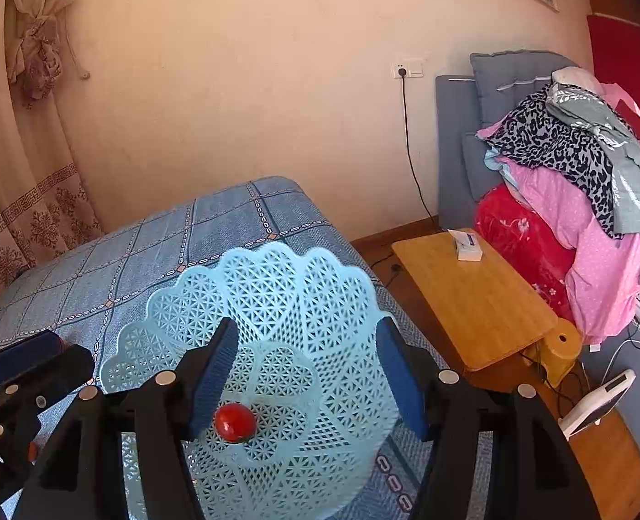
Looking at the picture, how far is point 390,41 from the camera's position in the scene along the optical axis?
956 mm

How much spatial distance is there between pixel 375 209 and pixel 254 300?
1.260 m

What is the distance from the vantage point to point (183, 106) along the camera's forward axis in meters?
0.891

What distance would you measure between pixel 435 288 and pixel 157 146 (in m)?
1.173

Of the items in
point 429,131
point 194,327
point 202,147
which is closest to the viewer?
point 194,327

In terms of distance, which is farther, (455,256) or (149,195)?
(149,195)

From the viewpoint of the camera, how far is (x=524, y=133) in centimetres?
90.5

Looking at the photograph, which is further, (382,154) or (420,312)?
(382,154)

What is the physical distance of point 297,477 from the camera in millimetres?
129

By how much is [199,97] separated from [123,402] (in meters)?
1.150

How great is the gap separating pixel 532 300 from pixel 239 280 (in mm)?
907

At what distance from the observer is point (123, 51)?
26.11 inches

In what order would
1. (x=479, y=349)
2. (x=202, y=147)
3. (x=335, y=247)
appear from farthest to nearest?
(x=202, y=147) → (x=479, y=349) → (x=335, y=247)

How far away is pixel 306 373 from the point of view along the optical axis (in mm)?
200

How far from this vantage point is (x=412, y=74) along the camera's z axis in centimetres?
106.6

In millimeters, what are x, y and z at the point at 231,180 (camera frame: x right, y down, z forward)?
(-376, -340, 1120)

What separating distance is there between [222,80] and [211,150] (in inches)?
11.77

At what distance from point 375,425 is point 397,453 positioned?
4.0cm

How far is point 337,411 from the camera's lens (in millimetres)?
165

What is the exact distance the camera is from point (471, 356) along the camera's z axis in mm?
634

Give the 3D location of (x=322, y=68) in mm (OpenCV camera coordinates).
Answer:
(23, -793, 969)

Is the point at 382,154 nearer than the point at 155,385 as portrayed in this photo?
No

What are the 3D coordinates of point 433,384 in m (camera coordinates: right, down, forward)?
(0.034, 0.036, 0.072)
